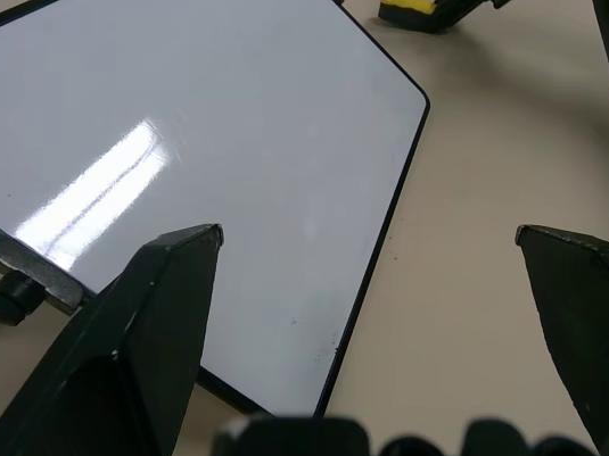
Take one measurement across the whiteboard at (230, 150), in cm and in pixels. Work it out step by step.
Actual size ≈ 19.5 cm
Opposite edges: (25, 11), (378, 250)
Apparent size = √((378 − 25)² + (250 − 11)²) = 426 px
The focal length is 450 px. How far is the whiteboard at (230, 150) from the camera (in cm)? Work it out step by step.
Depth = focal length × actual size / apparent size = 450 × 19.5 / 426 = 20.6 cm
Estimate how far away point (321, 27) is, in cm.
31.1
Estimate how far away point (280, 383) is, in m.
0.181
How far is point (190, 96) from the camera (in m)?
0.214
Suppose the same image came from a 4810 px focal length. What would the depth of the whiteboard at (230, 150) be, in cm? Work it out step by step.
Depth = focal length × actual size / apparent size = 4810 × 19.5 / 426 = 220.2 cm
